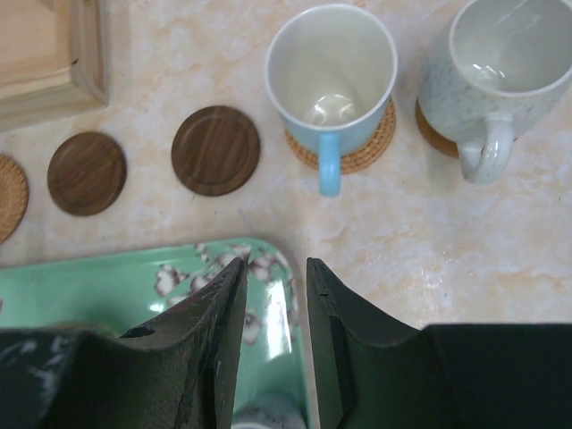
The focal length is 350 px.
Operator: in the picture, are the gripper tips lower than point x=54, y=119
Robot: Yes
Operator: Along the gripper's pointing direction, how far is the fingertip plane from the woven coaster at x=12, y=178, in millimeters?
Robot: Around 193 mm
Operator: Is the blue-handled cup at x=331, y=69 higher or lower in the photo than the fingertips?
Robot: Higher
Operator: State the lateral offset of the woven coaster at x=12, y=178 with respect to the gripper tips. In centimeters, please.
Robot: 29.0 cm left
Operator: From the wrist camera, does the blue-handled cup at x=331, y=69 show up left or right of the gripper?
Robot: Right
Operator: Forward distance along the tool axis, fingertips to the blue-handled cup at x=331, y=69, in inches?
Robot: Around 7.8 in
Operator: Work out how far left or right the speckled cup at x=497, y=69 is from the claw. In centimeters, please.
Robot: 18.6 cm right
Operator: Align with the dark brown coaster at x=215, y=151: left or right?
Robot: Left
